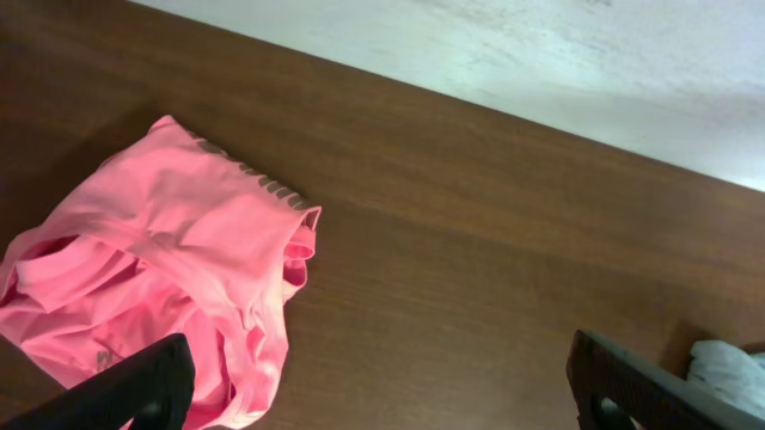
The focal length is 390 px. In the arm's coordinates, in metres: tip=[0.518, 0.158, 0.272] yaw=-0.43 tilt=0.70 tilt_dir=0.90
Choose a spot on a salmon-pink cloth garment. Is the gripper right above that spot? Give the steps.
Salmon-pink cloth garment: pixel (169, 252)
Where the gripper would land: (322, 316)
Offset right in the picture ≈ -0.119 m
Offset up in the picture ≈ 0.049 m
Picture right, in the arm's axes = (cos(yaw), sin(yaw)) = (cos(-0.43), sin(-0.43)) = (0.909, -0.417)
Picture up, in the arm's axes = (-sin(yaw), cos(yaw)) = (0.417, 0.909)
Move = offset right × picture right + offset up × picture up = -0.119 × (0.909, -0.417) + 0.049 × (0.417, 0.909) = (-0.088, 0.094) m
New position = tip + move = (0.518, 0.158) + (-0.088, 0.094) = (0.430, 0.252) m
Distance to move = √((-0.088)² + 0.094²) = 0.129 m
Lined up (within 0.02 m)? 0.129 ≥ 0.02, so no
